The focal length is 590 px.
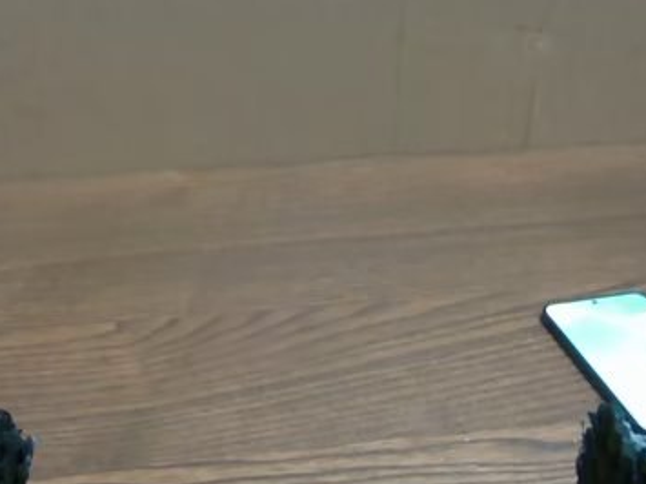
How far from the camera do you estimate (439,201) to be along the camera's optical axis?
54.1 centimetres

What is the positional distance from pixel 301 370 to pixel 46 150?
39.0 cm

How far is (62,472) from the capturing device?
290 millimetres

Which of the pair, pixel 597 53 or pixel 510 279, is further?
pixel 597 53

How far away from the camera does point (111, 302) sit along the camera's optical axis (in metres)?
0.412

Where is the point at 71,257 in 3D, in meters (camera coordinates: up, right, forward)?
(-0.012, -0.199, 0.463)

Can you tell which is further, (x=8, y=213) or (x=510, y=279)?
(x=8, y=213)

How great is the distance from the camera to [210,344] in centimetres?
37.2

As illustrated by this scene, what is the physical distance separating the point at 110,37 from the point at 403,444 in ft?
1.468

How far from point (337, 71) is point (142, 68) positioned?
0.618ft

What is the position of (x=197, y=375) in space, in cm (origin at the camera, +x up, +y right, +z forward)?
(-7.9, -7.4, 34.8)

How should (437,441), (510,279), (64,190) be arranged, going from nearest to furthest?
(437,441)
(510,279)
(64,190)

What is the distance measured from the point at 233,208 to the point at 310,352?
20.7cm

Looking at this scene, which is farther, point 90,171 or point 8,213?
point 90,171

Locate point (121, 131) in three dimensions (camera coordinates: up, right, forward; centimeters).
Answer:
(11.0, -20.2, 58.5)

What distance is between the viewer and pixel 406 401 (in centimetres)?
33.0

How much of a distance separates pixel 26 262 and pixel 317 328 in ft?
0.799

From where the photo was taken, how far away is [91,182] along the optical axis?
1.916 feet

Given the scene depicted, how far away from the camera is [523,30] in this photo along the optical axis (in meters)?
0.588

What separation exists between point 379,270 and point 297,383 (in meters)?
0.130

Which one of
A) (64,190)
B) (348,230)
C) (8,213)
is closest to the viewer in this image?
(348,230)

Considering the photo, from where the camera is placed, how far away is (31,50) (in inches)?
21.17

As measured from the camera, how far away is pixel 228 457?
297 millimetres
